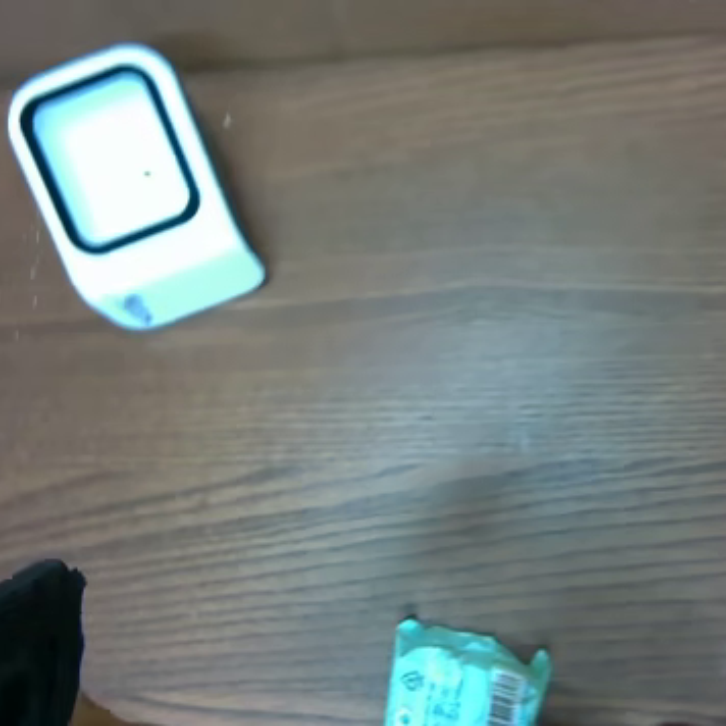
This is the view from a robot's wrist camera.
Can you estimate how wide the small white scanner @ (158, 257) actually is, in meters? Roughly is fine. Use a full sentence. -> Measured across, the small white scanner @ (158, 257) comes to 0.09 m.
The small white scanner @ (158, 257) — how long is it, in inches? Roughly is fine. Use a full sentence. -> The true length of the small white scanner @ (158, 257), not its pixel size, is 5 in.
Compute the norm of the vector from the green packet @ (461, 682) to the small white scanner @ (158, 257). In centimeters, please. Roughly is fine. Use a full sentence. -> The estimated distance from the small white scanner @ (158, 257) to the green packet @ (461, 682) is 26 cm.
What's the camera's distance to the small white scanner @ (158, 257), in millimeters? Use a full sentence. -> The small white scanner @ (158, 257) is at a depth of 337 mm.
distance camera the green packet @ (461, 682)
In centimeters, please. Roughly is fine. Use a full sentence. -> The camera sees the green packet @ (461, 682) at a depth of 33 cm.
